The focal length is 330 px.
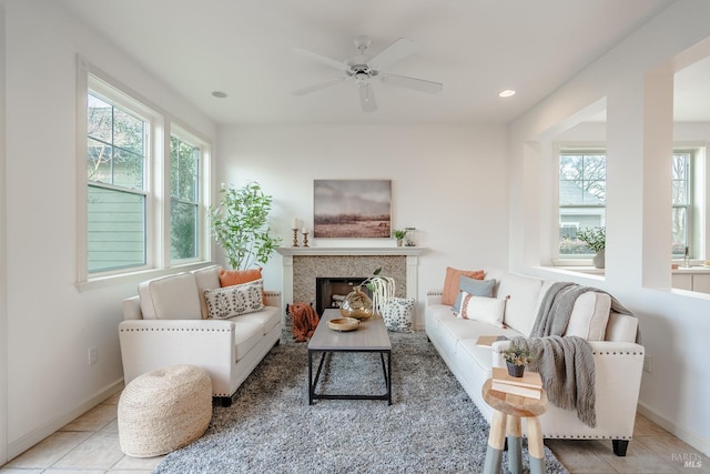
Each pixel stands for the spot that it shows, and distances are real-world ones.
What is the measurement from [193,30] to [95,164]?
4.27 ft

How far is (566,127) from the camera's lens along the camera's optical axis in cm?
348

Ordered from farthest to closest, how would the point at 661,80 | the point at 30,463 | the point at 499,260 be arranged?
the point at 499,260, the point at 661,80, the point at 30,463

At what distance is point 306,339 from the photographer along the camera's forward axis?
391 cm

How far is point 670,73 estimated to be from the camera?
91.7 inches

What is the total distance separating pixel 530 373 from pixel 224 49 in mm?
3072

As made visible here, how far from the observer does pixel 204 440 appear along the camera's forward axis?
77.9 inches

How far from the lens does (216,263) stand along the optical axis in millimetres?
4562

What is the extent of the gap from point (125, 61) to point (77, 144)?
3.12 feet

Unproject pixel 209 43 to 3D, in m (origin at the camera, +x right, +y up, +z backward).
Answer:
(-1.14, 1.51, -2.59)

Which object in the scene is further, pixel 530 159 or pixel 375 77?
pixel 530 159

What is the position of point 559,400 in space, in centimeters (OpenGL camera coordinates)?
(109, -87, -177)

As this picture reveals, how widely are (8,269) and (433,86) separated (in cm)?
296

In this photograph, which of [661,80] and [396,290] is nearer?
[661,80]

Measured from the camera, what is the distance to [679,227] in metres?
4.20

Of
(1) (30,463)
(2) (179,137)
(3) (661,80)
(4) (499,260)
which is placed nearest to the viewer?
(1) (30,463)

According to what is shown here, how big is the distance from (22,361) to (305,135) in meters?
3.61

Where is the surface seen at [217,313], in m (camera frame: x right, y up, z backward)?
(-1.29, -0.72, -3.11)

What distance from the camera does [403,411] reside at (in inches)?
90.9

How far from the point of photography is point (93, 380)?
2.46 m

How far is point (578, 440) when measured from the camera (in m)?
2.00

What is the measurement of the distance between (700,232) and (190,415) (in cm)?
581

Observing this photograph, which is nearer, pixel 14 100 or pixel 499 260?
pixel 14 100
